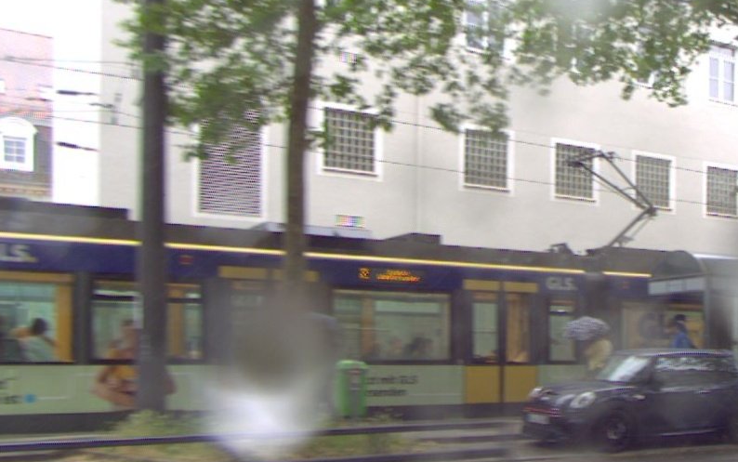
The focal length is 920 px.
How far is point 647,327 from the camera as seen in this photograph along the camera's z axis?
17.6m

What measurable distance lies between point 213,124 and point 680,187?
20212mm

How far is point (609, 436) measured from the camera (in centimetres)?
1216

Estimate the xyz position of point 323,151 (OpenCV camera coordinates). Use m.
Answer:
(-1.03, -1.88, 23.97)

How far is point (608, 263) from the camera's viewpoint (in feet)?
57.7

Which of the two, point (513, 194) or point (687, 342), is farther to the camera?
point (513, 194)

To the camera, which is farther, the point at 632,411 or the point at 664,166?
the point at 664,166

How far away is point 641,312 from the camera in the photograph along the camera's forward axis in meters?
17.6

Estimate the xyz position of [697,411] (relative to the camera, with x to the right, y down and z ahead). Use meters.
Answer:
(4.84, 2.52, 12.78)

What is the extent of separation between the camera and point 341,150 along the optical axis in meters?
24.2

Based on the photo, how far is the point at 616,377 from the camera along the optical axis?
1247 centimetres

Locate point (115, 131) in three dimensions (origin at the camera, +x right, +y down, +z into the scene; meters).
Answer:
(-5.50, -2.06, 21.98)

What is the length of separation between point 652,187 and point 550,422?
17.5m

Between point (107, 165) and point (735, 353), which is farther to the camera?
point (107, 165)

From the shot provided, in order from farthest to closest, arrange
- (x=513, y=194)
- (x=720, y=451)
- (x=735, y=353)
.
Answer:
(x=513, y=194) > (x=735, y=353) > (x=720, y=451)

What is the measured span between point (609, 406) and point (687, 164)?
18.4m

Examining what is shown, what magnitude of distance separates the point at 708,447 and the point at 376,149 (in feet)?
46.3

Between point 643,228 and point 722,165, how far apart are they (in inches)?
162

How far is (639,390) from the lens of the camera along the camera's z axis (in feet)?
40.7

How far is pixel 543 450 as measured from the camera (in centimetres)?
1165

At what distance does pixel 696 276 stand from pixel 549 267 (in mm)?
2705

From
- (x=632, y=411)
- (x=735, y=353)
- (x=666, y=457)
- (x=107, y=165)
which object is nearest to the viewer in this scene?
(x=666, y=457)

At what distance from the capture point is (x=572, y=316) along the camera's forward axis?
15003 mm
